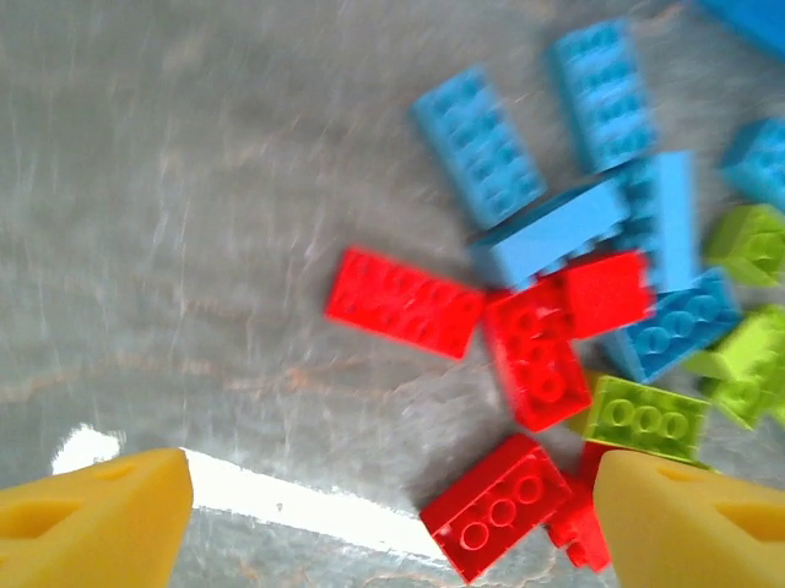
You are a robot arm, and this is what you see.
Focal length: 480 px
Would a robot be mistaken if it reported that the light blue brick at pixel <461, 119> appears left of the lime brick at pixel <745, 244> in the camera image?
No.
To get the lime brick at pixel <745, 244> out of the picture by the shortest sideways route, do I slide it right or left?
Right.
